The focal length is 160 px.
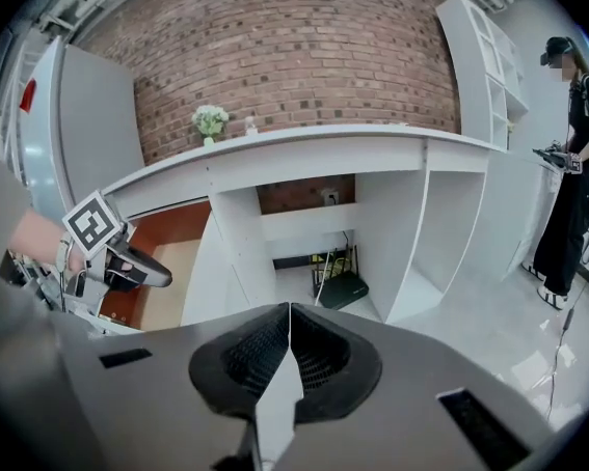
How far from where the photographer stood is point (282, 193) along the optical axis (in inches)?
35.40

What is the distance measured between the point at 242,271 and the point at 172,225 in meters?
0.24

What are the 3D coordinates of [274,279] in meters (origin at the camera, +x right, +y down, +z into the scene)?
(-0.120, 0.271, 0.941)

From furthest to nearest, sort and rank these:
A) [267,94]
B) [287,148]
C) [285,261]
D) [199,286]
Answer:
[285,261], [267,94], [287,148], [199,286]

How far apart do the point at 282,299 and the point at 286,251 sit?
0.976 feet

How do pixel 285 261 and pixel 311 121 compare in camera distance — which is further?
pixel 285 261

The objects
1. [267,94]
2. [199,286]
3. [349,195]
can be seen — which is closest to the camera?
[199,286]

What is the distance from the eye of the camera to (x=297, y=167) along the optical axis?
0.31 metres

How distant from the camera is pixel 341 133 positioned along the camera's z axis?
229mm

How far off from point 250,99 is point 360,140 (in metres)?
0.71

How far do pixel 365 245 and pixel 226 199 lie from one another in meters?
0.66

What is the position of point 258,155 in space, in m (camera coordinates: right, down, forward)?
(-0.073, -0.161, 0.288)

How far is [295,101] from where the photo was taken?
0.65 meters

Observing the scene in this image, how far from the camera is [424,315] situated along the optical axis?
581 mm

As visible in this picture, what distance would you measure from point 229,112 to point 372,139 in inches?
30.29

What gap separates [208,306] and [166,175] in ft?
0.97

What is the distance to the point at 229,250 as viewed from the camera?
1.246ft

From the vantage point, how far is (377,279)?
656 mm

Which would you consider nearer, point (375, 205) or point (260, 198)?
point (375, 205)

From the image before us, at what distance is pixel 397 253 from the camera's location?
49.2cm

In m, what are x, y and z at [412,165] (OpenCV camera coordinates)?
(0.292, -0.170, 0.312)

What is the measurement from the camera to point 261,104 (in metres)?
0.65

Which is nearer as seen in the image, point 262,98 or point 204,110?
point 204,110
